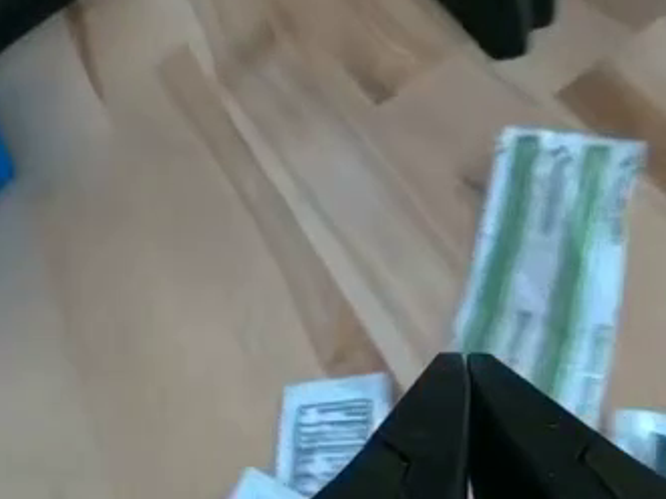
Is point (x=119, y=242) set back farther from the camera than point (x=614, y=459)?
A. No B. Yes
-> B
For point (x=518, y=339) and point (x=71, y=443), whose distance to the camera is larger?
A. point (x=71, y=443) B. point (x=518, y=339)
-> A
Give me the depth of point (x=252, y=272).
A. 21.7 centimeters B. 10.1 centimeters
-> A
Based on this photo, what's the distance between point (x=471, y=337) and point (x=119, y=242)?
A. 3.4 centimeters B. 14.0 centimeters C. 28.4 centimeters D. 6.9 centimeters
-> B
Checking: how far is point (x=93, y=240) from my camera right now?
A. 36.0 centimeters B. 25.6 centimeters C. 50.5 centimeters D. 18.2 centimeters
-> B
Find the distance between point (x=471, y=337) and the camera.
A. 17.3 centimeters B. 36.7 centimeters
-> A
